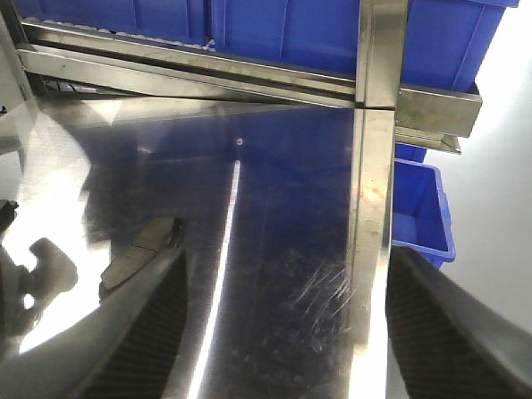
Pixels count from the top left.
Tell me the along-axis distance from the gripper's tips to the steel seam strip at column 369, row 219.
31.6 cm
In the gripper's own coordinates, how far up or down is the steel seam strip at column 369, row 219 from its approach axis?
Down by 14.7 cm
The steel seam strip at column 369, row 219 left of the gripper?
Nope
